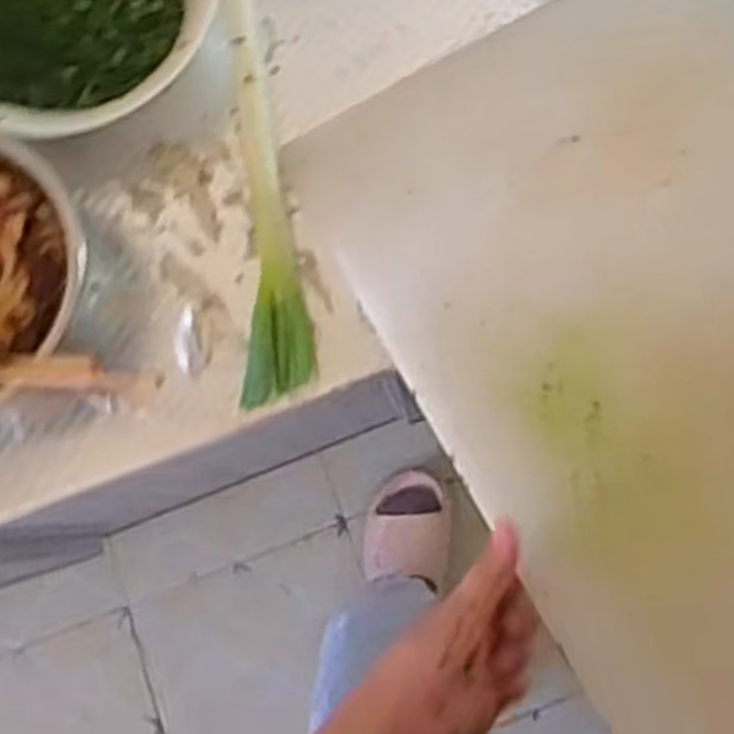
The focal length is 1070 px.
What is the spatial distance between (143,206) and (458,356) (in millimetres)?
265

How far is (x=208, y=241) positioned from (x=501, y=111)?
0.23 metres

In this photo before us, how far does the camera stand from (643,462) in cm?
61.9

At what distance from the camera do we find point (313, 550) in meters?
1.52

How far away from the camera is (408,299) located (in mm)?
691

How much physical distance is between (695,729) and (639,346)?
0.21m

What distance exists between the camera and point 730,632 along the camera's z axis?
584mm

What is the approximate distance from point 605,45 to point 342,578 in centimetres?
96.3

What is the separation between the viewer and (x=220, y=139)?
0.78 meters

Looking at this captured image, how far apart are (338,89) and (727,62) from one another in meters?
0.28

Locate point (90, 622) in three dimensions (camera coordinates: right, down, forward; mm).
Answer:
(-369, 335, 1524)

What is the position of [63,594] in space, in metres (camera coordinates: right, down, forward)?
(-0.406, 0.298, 1.523)

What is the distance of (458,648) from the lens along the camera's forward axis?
22.36 inches

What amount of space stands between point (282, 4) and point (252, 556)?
0.90 m

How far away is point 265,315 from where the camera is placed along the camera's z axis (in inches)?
29.17

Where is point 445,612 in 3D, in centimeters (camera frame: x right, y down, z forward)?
(4.2, 12.6, 58.9)

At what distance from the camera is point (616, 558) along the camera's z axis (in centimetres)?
60.4

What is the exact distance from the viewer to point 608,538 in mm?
608
